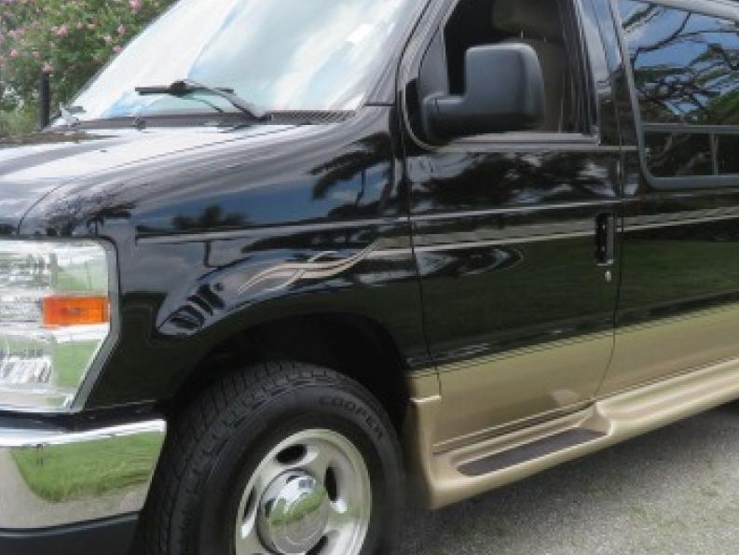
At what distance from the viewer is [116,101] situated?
11.2 feet

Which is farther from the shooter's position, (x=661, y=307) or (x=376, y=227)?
(x=661, y=307)

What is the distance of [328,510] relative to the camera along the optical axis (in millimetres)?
2815

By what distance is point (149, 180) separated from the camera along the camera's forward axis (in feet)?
7.63

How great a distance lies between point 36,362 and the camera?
222 centimetres

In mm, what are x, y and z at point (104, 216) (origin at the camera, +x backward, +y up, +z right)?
(-2238, 145, -635)

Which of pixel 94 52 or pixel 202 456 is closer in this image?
pixel 202 456

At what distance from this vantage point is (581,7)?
3495 mm

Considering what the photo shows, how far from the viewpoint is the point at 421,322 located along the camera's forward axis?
2897 mm

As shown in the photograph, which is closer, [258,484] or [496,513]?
[258,484]

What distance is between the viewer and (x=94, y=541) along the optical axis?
7.59 feet

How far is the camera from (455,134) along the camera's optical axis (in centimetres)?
285

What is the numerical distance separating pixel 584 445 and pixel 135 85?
2121 mm

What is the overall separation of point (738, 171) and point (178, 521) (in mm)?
2998

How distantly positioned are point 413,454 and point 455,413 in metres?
0.20

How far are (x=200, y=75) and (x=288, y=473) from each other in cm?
141

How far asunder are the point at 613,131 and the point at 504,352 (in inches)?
38.1

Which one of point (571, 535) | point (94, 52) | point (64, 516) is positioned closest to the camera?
point (64, 516)

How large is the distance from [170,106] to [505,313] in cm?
131

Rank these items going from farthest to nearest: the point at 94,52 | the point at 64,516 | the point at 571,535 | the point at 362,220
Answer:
the point at 94,52 > the point at 571,535 > the point at 362,220 > the point at 64,516

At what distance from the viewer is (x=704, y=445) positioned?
483cm

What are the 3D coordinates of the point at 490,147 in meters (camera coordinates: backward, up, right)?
(-3.06, 0.42, 0.39)

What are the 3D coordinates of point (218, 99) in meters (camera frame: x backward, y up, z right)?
(-3.01, 0.57, -0.49)
